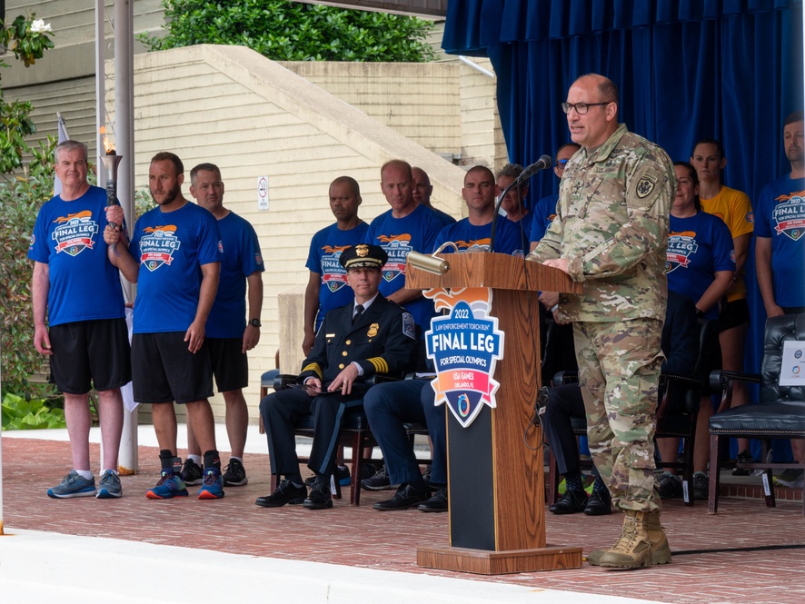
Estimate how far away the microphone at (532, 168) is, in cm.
961.6
